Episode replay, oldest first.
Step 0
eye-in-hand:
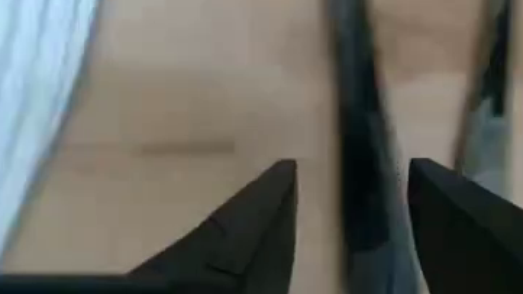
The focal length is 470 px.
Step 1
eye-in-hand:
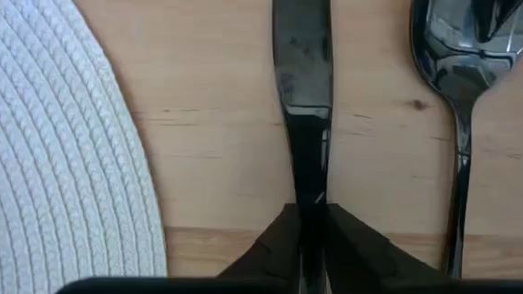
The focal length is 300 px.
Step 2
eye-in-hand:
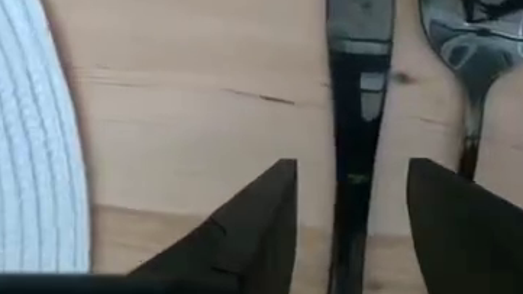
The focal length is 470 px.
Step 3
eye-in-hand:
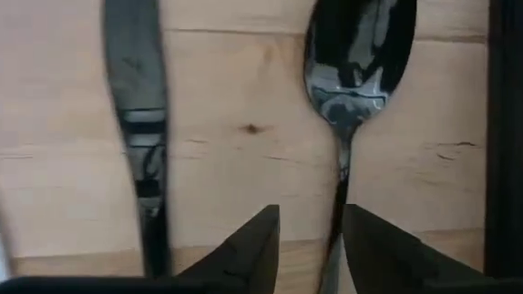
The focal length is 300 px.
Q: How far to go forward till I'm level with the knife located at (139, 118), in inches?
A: 0.8 in
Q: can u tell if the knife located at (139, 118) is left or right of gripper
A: Left
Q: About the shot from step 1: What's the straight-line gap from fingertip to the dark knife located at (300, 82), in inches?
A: 1.9 in
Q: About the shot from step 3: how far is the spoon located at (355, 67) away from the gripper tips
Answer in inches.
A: 2.6 in
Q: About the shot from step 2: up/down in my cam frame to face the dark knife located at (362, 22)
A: Up
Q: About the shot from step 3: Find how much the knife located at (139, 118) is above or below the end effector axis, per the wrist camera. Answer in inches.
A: Up: 1.3 in
